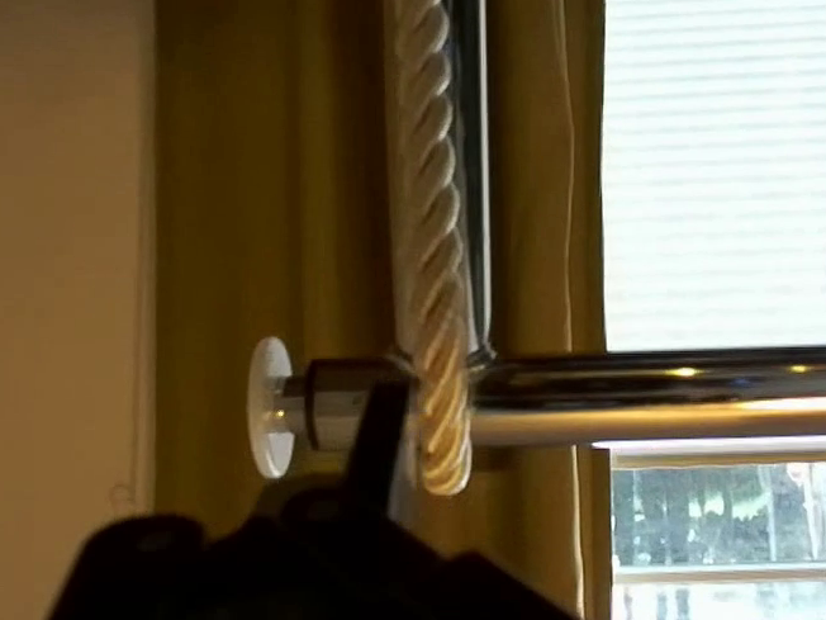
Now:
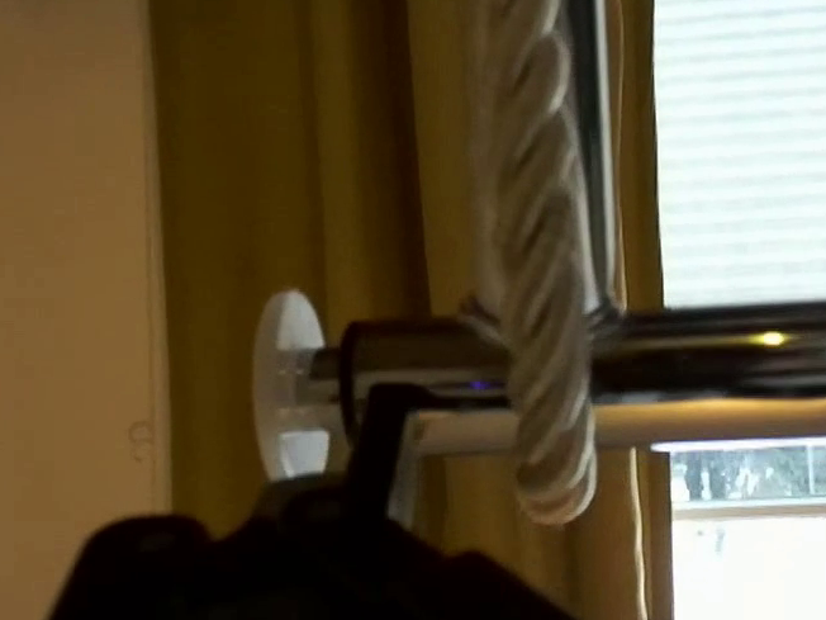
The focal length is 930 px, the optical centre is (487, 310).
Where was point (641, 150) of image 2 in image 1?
[590, 246]
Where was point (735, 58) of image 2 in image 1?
[674, 168]
